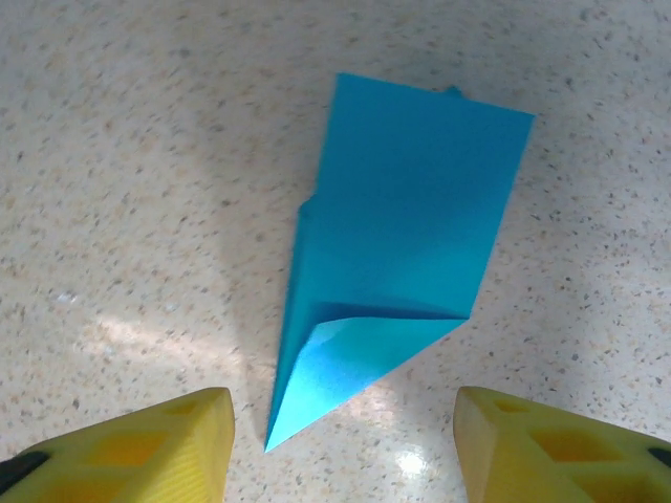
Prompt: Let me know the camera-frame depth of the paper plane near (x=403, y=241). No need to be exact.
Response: 18 centimetres

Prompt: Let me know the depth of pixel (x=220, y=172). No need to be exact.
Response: 21 centimetres

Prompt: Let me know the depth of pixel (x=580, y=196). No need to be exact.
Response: 21 centimetres

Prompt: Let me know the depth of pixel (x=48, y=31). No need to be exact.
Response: 19 centimetres

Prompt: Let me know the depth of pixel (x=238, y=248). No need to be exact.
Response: 21 centimetres

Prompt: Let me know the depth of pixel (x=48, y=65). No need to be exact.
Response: 20 centimetres

